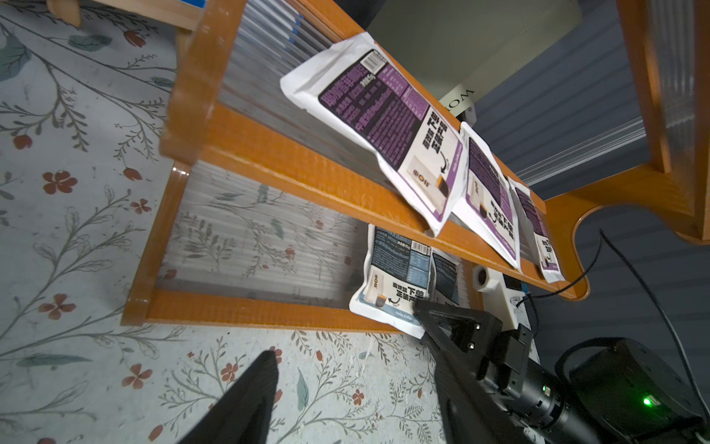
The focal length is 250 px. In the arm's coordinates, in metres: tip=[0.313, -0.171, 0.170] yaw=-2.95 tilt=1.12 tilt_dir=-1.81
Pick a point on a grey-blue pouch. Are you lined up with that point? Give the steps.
Grey-blue pouch: at (396, 276)
Spot straight below the gripper: (228, 363)
Error right in the image ≈ 0.157 m
Error up in the image ≈ 0.085 m
Image right, in the arm's axes = (cos(yaw), sin(yaw)) = (cos(-2.95), sin(-2.95)) = (-0.982, -0.190)
Image up, in the arm's axes = (-sin(yaw), cos(yaw)) = (0.190, -0.982)
Move = error right * image right + error up * image up = 0.157 * (-0.982, -0.190) + 0.085 * (0.190, -0.982) = (-0.138, -0.113) m
New position = tip + move = (0.313, -0.171) + (-0.138, -0.113) = (0.175, -0.284) m
Distance to move = sqrt((-0.138)^2 + (-0.113)^2) = 0.178 m
Lined up (within 0.02 m)? 0.178 >= 0.02, so no
